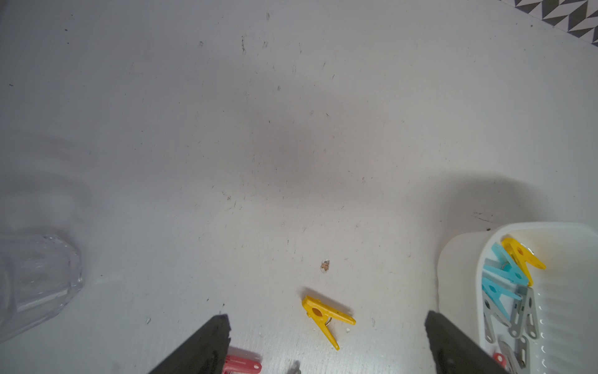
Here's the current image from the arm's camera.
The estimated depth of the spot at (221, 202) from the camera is 20.6 cm.
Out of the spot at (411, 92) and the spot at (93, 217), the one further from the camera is the spot at (411, 92).
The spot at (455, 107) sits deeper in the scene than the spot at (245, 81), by 4.6 cm.
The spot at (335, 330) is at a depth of 21.2 cm.
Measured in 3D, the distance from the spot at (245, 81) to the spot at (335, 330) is 26.1 cm.
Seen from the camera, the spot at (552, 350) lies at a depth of 24.0 cm.
